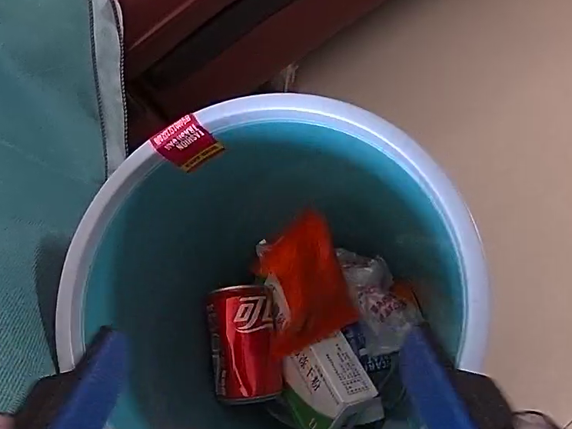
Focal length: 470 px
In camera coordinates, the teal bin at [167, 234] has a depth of 32.4 cm.
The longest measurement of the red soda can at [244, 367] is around 9.4 cm.
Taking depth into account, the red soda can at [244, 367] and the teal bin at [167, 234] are 12.5 cm apart.
